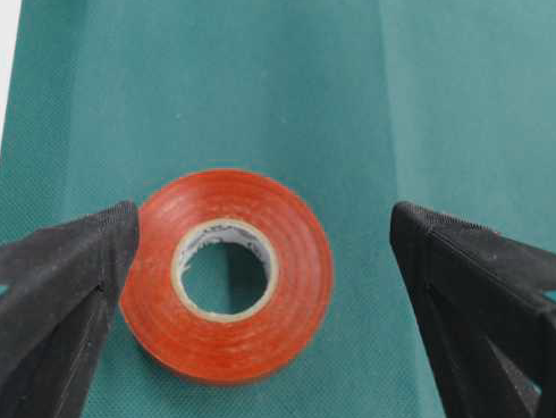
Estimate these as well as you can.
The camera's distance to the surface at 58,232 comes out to 0.13 metres.
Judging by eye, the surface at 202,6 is 0.30 metres from the camera.
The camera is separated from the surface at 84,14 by 0.30 metres.
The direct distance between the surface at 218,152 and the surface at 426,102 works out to 0.09 metres.
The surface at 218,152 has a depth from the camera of 0.28 metres.
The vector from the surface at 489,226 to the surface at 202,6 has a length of 0.15 metres.
